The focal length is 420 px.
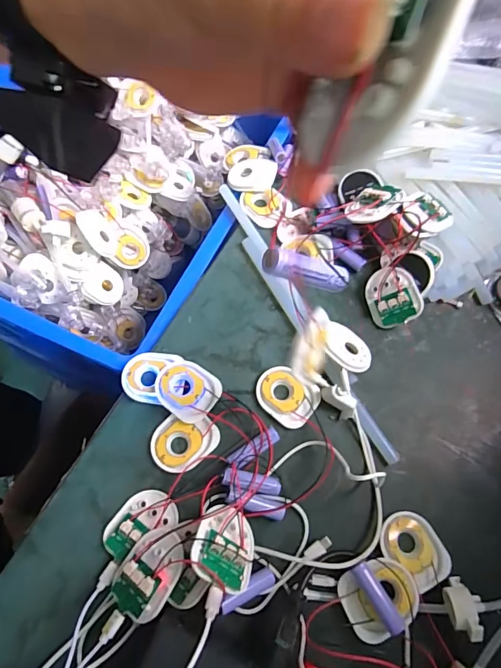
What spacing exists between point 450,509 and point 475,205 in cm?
31.7

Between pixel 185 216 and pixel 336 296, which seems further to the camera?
pixel 185 216

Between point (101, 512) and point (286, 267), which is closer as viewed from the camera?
point (286, 267)

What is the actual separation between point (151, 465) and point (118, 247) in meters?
0.290

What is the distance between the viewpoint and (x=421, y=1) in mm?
86

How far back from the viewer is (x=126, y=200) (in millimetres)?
546

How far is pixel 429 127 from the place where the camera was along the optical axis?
48.4 centimetres

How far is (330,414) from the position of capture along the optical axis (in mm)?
395

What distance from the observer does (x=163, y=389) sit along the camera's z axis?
38.1cm

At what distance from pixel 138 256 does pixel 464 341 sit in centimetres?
40.1

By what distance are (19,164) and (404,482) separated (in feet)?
1.814

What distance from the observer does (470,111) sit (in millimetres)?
494

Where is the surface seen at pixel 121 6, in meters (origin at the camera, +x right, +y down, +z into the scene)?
(-0.038, -0.096, 0.122)

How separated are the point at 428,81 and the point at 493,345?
0.409m

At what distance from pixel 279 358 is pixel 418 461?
15.9 cm

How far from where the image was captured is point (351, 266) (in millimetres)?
450

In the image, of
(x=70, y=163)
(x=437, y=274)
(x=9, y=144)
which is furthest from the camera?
(x=9, y=144)

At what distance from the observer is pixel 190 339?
421mm

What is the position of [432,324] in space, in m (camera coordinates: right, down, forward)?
(0.190, -0.010, 0.437)

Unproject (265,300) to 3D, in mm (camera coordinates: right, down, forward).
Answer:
(16, -35, 443)

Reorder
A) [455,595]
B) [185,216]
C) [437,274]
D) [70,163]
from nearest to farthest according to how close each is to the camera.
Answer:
[70,163] < [455,595] < [437,274] < [185,216]

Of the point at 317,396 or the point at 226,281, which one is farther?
the point at 226,281

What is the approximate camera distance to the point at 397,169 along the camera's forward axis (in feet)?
1.584
